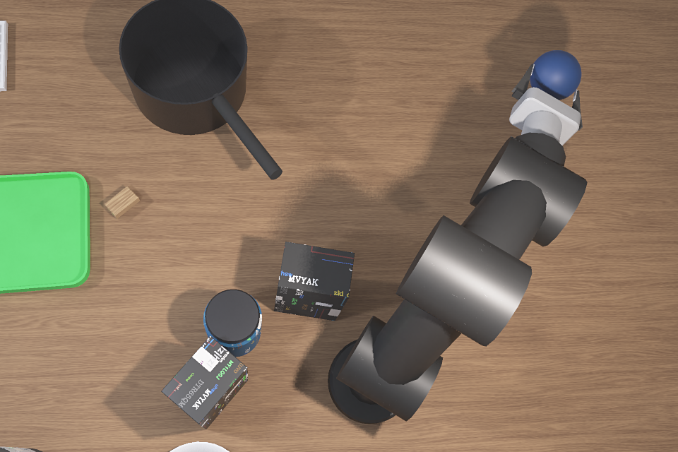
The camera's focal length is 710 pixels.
depth at the jar located at (234, 320) (centimeters) ... 98
depth at the point at (220, 328) (centimeters) ... 98
depth at the ball located at (556, 73) (centimeters) ... 100
depth at the point at (17, 426) (centimeters) ... 103
depth at the block located at (122, 202) (centimeters) ... 113
